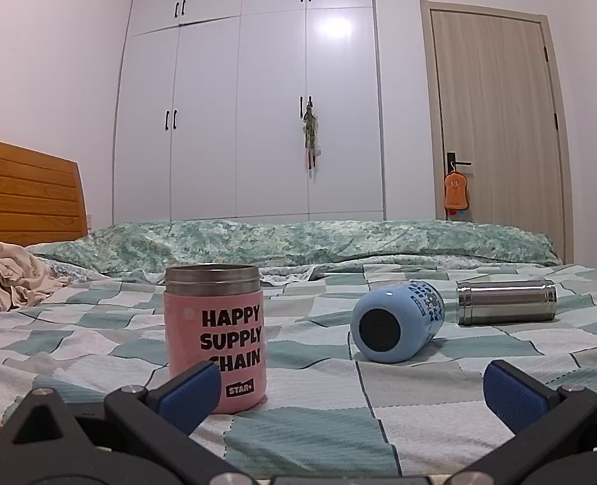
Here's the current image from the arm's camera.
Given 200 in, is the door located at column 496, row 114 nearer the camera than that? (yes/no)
Yes

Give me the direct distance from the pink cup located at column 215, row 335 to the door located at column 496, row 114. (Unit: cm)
About 247.8 cm, straight-line.

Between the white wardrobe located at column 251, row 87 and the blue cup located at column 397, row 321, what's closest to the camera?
The blue cup, it seems.

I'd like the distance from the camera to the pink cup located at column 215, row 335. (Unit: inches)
It's about 11.6 in away.

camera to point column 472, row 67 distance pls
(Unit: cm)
It's roughly 226.2 cm from the lens.

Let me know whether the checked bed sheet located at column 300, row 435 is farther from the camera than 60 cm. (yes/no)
No

